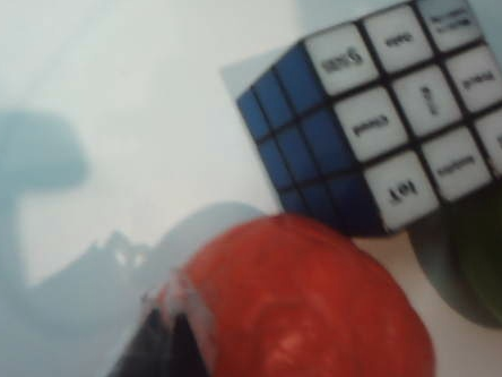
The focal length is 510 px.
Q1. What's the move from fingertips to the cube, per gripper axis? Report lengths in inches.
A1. Right: 2.1 inches, up: 0.6 inches, forward: 2.2 inches

